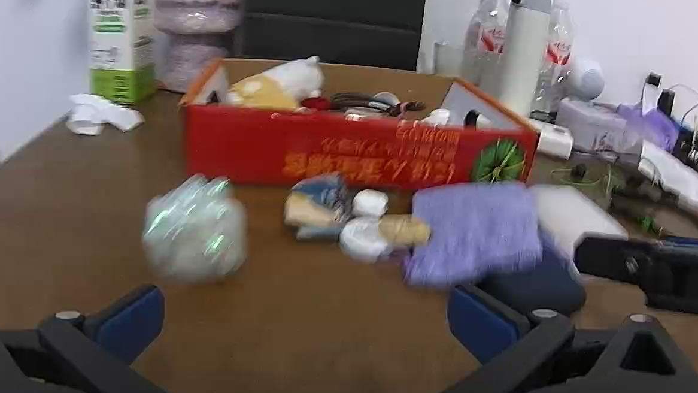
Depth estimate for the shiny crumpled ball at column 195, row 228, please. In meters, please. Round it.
~0.25 m
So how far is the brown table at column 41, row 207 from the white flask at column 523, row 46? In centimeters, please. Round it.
~63 cm
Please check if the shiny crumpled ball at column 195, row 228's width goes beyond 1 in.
yes
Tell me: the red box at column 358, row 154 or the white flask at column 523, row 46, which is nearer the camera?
the red box
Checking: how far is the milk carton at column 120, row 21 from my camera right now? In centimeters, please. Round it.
~53 cm
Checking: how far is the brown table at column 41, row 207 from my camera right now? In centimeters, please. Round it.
~33 cm
